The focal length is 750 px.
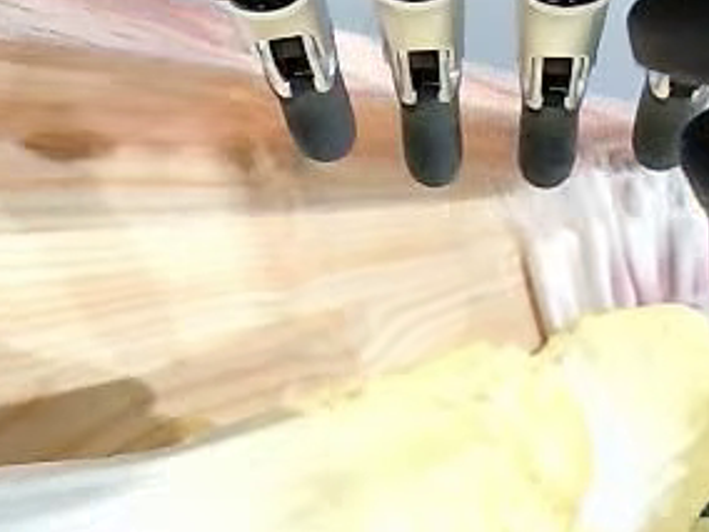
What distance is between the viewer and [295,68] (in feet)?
0.53

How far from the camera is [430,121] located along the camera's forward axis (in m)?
0.18

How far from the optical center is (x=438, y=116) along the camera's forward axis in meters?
0.18

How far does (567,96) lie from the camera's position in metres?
0.17

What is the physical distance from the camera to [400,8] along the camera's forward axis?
0.495ft

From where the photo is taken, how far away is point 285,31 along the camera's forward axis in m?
0.15
